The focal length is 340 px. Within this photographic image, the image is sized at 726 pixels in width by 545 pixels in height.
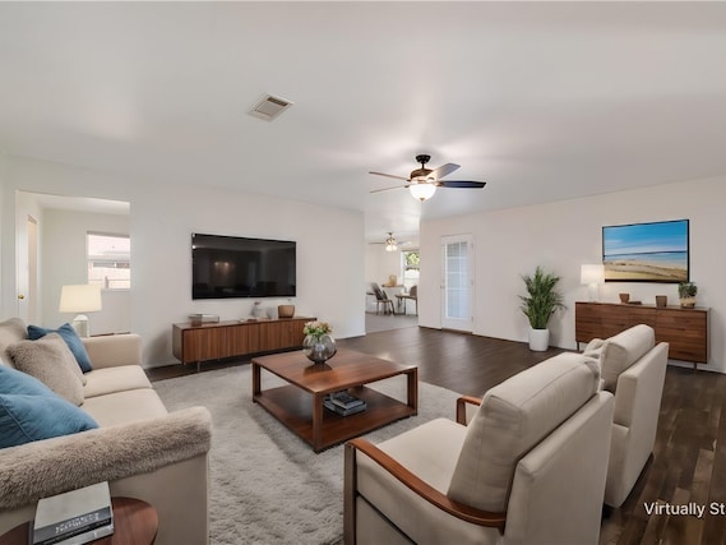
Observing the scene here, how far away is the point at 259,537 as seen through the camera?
5.36ft

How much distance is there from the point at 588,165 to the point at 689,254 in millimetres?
2084

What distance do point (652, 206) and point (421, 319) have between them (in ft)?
15.2

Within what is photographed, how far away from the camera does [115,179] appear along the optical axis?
14.1 ft

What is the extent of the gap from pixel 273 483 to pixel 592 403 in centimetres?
178

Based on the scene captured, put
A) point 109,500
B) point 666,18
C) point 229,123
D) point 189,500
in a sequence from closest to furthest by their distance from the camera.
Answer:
point 109,500, point 189,500, point 666,18, point 229,123

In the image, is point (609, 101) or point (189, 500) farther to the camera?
point (609, 101)

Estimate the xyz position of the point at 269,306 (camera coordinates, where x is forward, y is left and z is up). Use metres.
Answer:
(5.53, 1.48, -0.56)

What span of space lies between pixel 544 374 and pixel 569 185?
4325 millimetres

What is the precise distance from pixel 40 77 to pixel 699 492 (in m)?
4.68

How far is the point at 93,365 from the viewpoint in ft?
9.77

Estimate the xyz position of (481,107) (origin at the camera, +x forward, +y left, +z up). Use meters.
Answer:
(2.42, -0.88, 1.20)

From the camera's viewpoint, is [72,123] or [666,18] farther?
[72,123]

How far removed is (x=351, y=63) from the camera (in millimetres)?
1972

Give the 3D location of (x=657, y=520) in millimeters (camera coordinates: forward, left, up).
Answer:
(1644, -1511, -1265)

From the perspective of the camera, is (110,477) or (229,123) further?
(229,123)

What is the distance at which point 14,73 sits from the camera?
7.19 ft

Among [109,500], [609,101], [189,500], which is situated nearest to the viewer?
[109,500]

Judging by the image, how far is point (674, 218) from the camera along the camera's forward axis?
4311 millimetres

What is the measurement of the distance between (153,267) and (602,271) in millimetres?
6354

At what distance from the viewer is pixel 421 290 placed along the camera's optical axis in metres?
7.73

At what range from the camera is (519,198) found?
17.5 feet

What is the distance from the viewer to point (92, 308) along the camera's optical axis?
3503mm
